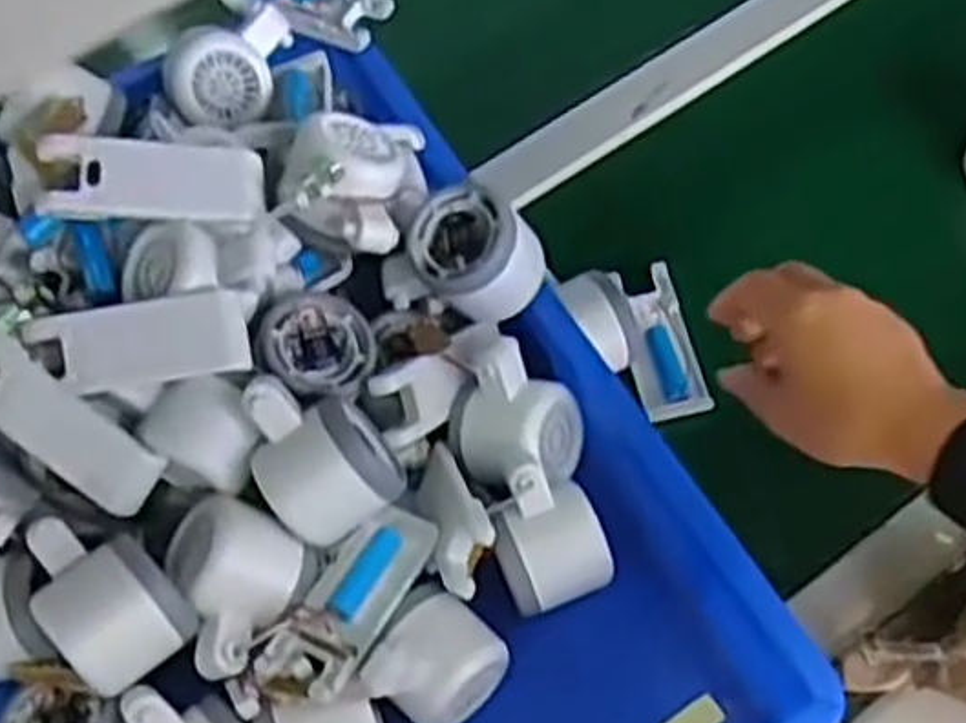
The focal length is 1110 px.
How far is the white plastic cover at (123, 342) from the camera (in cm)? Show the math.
Opposite edges: (26, 344), (245, 311)
True size ≈ 10.5 cm
Size in the image = √((245 − 26)² + (344 − 311)²) = 221 px
Depth = focal length × true size ÷ size in the image = 1110 × 10.5 ÷ 221 = 52.7 cm
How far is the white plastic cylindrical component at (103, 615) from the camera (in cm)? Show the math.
Opposite edges: (71, 560), (155, 669)
True size ≈ 6.3 cm
Size in the image = √((155 − 71)² + (669 − 560)²) = 138 px
Depth = focal length × true size ÷ size in the image = 1110 × 6.3 ÷ 138 = 50.7 cm
